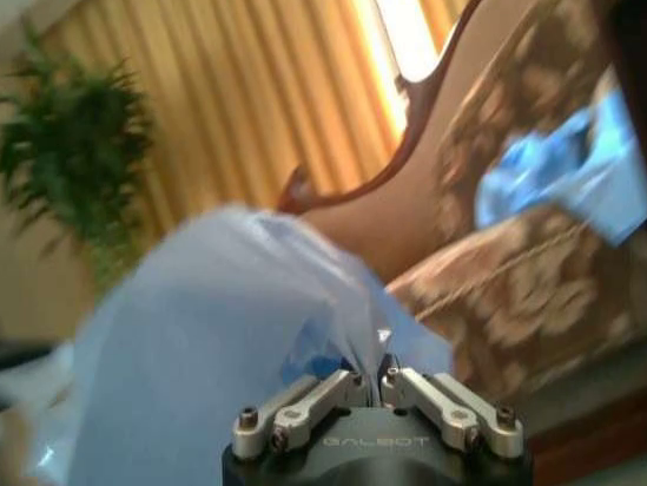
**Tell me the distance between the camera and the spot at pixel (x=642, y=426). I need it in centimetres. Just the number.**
71.1

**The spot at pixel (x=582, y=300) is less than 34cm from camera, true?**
No.

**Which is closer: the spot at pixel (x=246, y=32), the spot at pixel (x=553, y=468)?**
spot at pixel (x=553, y=468)

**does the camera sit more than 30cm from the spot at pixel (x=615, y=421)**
Yes.

